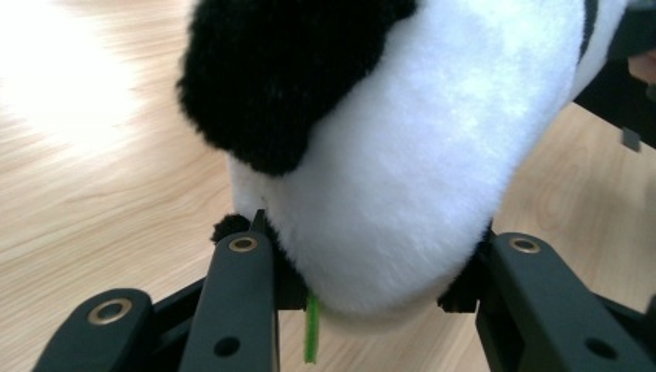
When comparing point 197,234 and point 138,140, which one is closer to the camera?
point 197,234

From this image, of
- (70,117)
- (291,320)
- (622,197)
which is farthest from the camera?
(622,197)

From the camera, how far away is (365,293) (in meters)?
0.073

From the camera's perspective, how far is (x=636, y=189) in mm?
344

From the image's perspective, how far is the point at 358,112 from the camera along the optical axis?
69 mm

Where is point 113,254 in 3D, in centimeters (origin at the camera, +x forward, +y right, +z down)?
(17.4, -11.1, 3.6)

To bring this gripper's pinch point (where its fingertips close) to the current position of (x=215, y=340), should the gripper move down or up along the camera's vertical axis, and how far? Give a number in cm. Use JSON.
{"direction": "down", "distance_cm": 1.7}

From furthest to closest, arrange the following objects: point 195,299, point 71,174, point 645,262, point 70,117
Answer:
point 645,262 → point 70,117 → point 71,174 → point 195,299

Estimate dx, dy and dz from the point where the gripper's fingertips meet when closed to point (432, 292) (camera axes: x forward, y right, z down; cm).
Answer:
(-3.7, 1.3, 1.7)

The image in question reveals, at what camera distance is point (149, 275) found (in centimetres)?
17.2

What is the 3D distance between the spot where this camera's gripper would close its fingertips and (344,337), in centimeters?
9.8

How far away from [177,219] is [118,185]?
0.141 ft

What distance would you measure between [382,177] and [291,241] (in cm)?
2.6

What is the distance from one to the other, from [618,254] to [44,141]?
1.407 ft

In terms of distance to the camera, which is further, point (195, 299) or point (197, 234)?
point (197, 234)

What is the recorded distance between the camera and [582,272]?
250mm

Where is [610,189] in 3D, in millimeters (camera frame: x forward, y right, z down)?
(332, 284, 5)

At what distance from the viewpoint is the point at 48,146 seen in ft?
0.675

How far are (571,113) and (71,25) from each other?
550mm

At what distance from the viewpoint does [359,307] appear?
0.075 m

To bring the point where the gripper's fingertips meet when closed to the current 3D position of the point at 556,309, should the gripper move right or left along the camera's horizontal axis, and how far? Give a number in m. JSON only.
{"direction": "right", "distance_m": 0.026}

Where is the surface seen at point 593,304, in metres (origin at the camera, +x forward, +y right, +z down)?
(0.055, 0.044, 0.020)

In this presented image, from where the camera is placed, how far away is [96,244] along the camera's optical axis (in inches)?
6.90

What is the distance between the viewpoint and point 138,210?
19.3 cm

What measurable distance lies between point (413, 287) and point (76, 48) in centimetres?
32.5

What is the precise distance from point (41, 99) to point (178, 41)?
12.7 centimetres

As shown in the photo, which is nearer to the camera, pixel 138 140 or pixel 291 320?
pixel 291 320
